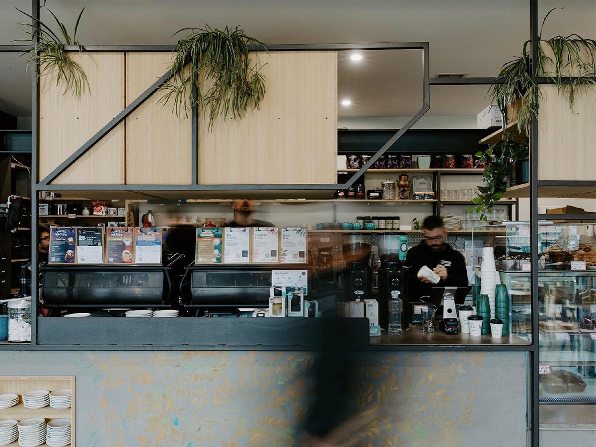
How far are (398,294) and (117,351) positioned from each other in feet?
5.60

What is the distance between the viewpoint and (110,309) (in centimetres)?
305

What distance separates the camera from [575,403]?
2.69 metres

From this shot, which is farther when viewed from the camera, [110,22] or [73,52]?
[110,22]

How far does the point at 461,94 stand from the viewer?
5074 millimetres

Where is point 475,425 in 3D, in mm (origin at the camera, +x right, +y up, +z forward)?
(987, -1125, 2531)

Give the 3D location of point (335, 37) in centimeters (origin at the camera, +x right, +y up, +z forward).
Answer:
(30, 149, 365)

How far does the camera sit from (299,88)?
266cm

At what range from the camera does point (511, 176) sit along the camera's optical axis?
297cm

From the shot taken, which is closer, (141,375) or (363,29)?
(141,375)

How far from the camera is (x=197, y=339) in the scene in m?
2.57

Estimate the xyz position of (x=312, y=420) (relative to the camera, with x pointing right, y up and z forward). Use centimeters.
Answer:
(5, -73, 169)

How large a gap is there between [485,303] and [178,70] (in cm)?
231

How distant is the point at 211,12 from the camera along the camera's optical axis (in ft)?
10.4

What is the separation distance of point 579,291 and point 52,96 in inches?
135

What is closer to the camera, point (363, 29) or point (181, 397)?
point (181, 397)

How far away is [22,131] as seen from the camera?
4.80 m

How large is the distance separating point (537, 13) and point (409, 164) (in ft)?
9.96

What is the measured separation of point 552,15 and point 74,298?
3.77 m

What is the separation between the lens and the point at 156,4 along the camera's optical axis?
3.02 m

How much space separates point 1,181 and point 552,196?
6506 millimetres
